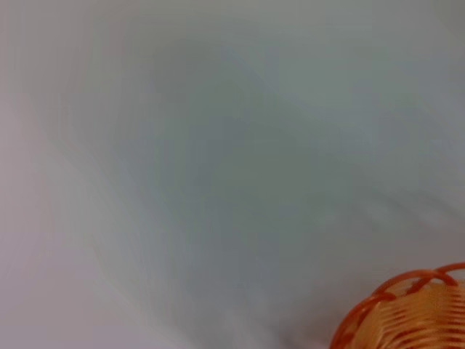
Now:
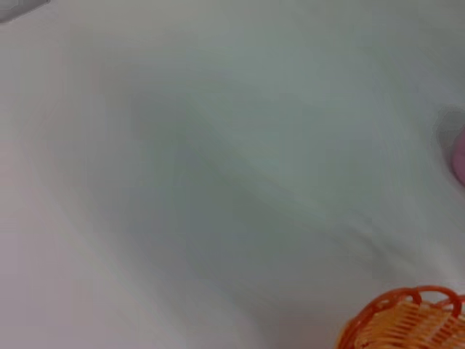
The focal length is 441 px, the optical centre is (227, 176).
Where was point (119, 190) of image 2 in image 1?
[131, 150]
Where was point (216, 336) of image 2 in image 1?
[262, 302]
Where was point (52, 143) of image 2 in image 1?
[49, 107]
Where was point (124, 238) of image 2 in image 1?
[144, 204]
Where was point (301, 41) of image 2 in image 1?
out of view
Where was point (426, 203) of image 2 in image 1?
out of view
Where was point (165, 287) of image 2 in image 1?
[197, 254]
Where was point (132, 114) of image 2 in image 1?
[135, 61]
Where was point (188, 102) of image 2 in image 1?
[198, 38]
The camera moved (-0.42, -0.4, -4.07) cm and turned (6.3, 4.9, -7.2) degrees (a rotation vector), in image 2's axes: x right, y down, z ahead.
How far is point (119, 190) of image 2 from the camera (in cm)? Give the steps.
Match in image 1: (131, 150)
Lens distortion: small
With the camera's turn undone = (131, 150) rotated by (-6.3, -4.9, 7.2) degrees = (92, 184)
Parallax in x = 92 − 119 = -27 px
Pixels from centre = 92 − 227 = -135 px
Depth = (focal length × move right − pixels from centre × move ahead) / parallax = (441 × (-0.42) − (-135) × (-4.07)) / (-27) = (-185.22 − 549.45) / (-27) = -734.67 / (-27) = 27.2 cm
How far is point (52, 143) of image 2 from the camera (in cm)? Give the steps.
Match in image 1: (49, 107)
Lens distortion: small
With the camera's turn undone = (49, 107) rotated by (-6.3, -4.9, 7.2) degrees = (14, 130)
Parallax in x = 14 − 52 = -38 px
Pixels from centre = 14 − 227 = -213 px
Depth = (focal length × move right − pixels from centre × move ahead) / parallax = (441 × (-0.42) − (-213) × (-4.07)) / (-38) = (-185.22 − 866.91) / (-38) = -1052.13 / (-38) = 27.7 cm
